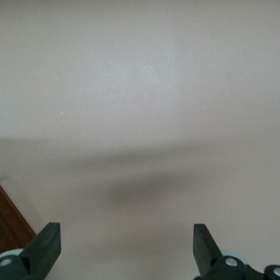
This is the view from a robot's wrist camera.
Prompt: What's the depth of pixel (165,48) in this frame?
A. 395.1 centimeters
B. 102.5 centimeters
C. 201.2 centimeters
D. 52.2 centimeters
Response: D

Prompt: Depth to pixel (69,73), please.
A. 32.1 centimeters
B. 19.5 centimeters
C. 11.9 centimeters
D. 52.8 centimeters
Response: D

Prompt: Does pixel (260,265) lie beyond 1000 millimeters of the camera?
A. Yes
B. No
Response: B

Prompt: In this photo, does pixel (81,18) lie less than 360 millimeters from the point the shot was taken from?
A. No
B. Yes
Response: A

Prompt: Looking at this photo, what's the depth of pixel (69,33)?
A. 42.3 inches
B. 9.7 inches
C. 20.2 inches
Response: C

